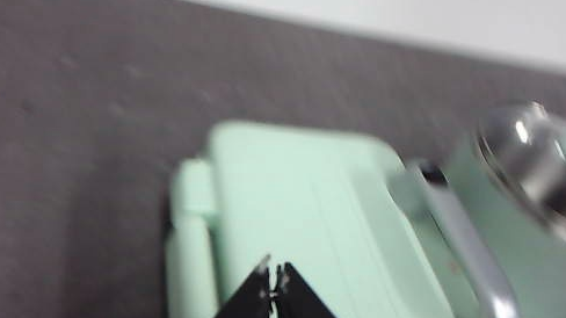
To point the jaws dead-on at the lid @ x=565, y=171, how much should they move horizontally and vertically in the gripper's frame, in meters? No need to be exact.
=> In the gripper frame, pointing the fingers straight at the lid @ x=565, y=171 calls for a shift of 0.23 meters right and 0.09 meters down.
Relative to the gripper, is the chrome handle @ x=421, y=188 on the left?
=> No.
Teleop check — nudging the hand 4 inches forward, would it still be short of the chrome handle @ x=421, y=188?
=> Yes.
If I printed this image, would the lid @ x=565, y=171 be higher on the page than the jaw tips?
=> Yes.
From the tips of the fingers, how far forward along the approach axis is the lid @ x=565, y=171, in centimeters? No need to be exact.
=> Around 28 centimeters forward.
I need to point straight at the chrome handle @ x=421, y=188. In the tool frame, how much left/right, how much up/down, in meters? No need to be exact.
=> It's 0.10 meters right and 0.08 meters down in the gripper's frame.
